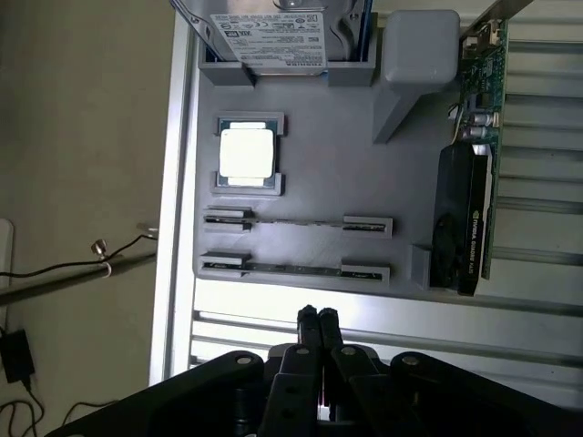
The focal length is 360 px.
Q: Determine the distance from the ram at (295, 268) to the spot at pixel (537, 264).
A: The distance is about 0.187 meters.
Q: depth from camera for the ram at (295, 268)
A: Roughly 0.280 meters from the viewpoint.
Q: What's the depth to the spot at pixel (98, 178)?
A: Around 1.236 meters.
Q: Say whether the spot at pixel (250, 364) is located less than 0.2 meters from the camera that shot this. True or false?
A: true
